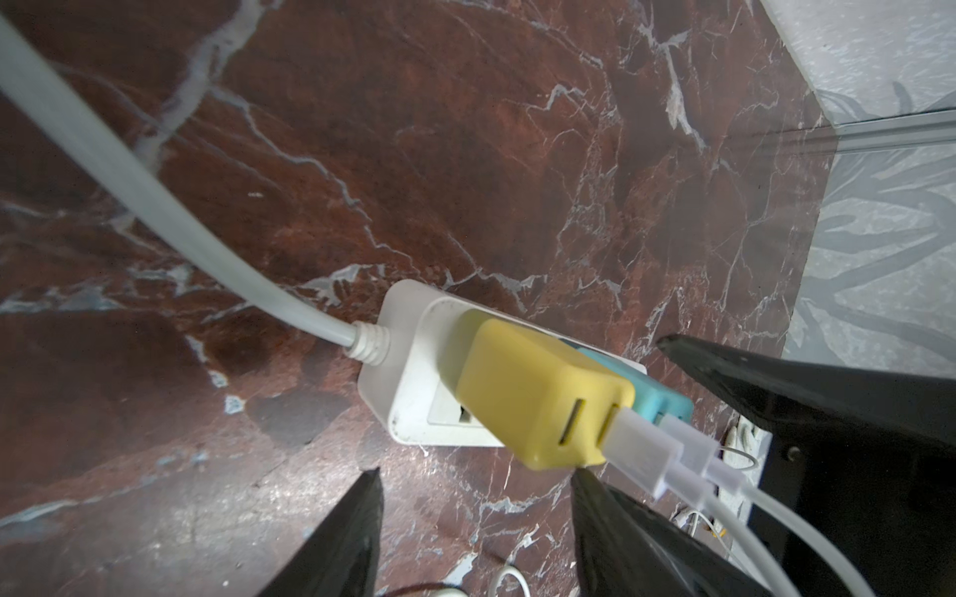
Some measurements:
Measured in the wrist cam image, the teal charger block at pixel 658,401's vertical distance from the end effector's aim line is 0.4 in up.
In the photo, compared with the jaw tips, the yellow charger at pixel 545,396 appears higher.
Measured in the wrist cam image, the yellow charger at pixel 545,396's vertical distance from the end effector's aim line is 1.3 in up.
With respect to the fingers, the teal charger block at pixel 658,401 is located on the right.
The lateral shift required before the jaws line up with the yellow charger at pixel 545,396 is 0.6 in right.
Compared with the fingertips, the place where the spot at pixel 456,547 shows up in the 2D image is lower.
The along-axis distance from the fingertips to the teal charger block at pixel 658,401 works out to 0.8 in.
